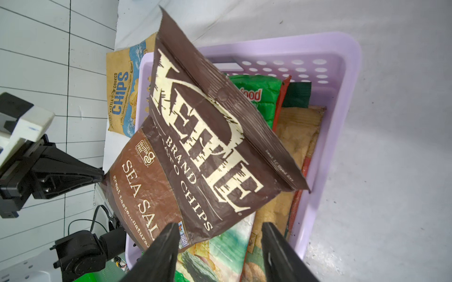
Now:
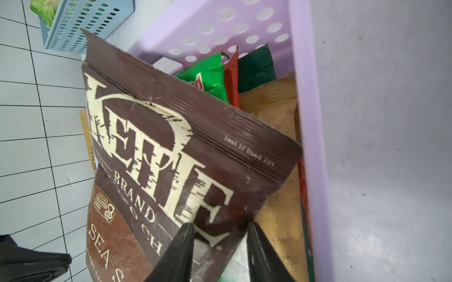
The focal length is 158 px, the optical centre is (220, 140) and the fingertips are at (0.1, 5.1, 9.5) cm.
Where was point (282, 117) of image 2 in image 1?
[303, 136]
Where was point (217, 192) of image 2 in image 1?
[252, 183]
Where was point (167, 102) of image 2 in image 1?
[230, 107]
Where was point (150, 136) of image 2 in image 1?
[211, 129]
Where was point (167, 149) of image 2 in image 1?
[223, 143]
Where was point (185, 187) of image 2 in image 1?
[229, 172]
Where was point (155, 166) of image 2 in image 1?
[207, 150]
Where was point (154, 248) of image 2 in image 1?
[188, 199]
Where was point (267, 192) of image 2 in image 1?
[283, 191]
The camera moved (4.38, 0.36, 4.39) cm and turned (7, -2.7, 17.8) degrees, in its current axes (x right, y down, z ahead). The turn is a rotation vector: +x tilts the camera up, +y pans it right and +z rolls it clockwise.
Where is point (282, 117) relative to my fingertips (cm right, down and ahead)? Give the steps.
Match in image 1: (303, 136)
Lens distortion: small
Without the rotation = (303, 136) rotated by (-7, 2.7, -17.8) degrees = (310, 128)
Disparity in x = 310 - 282 = 28 px
Pixels from centre = 310 - 220 = 90 px
Depth = (focal length × move right - pixels from centre × move ahead) / disparity = (158 × 4.38 - 90 × 4.39) / 28 = (692.04 - 395.1) / 28 = 296.94 / 28 = 10.6 cm
Right of the camera = (x - centre x) × depth / focal length = (282 - 220) × 10.6 / 158 = 4.2 cm
Down from the camera = (y - centre y) × depth / focal length = (117 - 140) × 10.6 / 158 = -1.5 cm
Offset = (right, down, depth) - fingertips = (4.2, -1.5, 10.6) - (0.1, 5.1, 9.5) = (4.1, -6.6, 1.1) cm
Is that point where the fingertips would close? no
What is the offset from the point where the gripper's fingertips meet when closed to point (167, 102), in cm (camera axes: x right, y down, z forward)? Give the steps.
Match in image 1: (230, 107)
Lens distortion: small
Without the rotation = (230, 107) rotated by (-7, 2.7, -17.8) degrees = (230, 124)
Disparity in x = 230 - 167 = 63 px
Pixels from centre = 230 - 220 = 10 px
Depth = (focal length × move right - pixels from centre × move ahead) / disparity = (158 × 4.38 - 10 × 4.39) / 63 = (692.04 - 43.9) / 63 = 648.14 / 63 = 10.3 cm
Right of the camera ≈ -3.4 cm
Down from the camera ≈ -2.3 cm
Offset = (right, down, depth) - fingertips = (-3.4, -2.3, 10.3) - (0.1, 5.1, 9.5) = (-3.5, -7.4, 0.8) cm
Is that point where the fingertips would close? no
